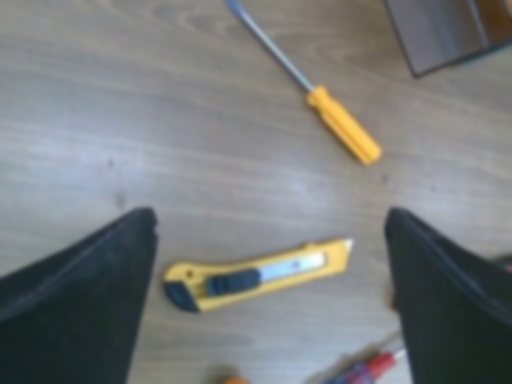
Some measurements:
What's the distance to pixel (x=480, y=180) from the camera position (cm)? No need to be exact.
About 41 cm
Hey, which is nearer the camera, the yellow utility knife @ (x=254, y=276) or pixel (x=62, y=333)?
Pixel (x=62, y=333)
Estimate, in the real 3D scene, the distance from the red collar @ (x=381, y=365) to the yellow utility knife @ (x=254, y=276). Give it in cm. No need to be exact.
About 11 cm
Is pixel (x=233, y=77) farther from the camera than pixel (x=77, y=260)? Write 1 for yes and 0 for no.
1
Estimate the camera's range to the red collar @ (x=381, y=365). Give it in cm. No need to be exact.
About 36 cm
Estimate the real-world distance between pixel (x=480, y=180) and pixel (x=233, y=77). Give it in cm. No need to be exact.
About 22 cm
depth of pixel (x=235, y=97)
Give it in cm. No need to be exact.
About 35 cm
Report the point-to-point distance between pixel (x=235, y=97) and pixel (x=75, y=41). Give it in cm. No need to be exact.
About 11 cm
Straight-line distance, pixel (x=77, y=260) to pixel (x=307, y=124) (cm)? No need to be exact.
About 28 cm
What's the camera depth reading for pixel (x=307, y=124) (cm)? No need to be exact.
About 37 cm
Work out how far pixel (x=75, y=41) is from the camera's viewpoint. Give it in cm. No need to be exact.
About 32 cm
